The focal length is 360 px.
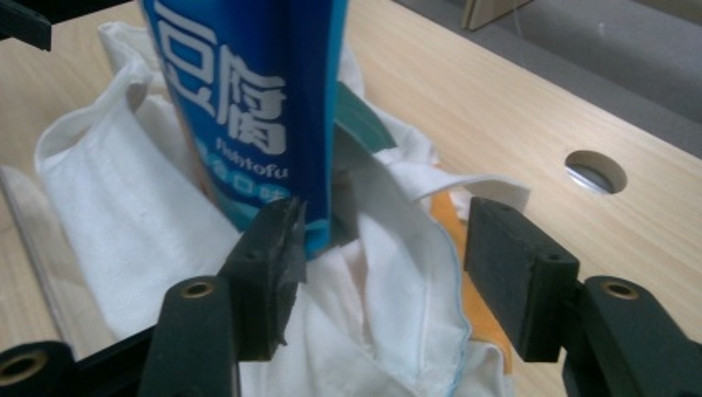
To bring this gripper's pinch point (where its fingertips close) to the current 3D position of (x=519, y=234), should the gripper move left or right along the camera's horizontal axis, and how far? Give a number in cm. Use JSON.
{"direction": "right", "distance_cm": 2.8}

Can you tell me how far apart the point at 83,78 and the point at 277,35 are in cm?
39.4

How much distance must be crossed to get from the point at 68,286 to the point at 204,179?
13.4cm

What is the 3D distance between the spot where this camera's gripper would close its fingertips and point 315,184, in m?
0.043

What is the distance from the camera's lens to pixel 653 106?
1.167 meters

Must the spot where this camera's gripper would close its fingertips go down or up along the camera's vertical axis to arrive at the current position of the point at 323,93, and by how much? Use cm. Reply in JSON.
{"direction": "up", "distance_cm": 3.6}

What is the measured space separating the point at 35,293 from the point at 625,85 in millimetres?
1589

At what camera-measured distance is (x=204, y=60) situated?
0.138 metres

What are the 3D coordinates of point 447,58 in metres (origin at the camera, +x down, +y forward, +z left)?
(-0.151, 0.388, -0.106)

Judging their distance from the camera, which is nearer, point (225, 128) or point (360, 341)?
point (225, 128)

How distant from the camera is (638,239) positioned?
0.257 metres

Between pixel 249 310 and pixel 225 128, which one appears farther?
pixel 225 128

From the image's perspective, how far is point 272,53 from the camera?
0.359ft

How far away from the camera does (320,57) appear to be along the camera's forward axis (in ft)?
0.307

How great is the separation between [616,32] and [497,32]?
18.81 inches

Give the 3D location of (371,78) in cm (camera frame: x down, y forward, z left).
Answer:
(-12.4, 37.2, -2.2)

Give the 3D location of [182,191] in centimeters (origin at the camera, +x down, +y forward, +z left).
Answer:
(-0.3, 16.0, 7.5)

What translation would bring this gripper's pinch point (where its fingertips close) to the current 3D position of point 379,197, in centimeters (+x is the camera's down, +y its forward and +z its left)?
(-0.7, 8.4, -0.7)

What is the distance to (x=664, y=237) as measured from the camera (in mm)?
258

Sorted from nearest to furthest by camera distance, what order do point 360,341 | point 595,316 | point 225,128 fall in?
point 595,316 → point 225,128 → point 360,341

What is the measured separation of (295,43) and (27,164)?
333 millimetres

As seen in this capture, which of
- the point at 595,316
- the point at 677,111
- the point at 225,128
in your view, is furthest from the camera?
the point at 677,111

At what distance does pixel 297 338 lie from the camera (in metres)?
0.160

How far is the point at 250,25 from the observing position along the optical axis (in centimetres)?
10.7

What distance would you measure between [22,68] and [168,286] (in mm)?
405

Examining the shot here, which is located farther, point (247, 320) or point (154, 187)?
point (154, 187)

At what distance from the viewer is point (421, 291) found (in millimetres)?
185
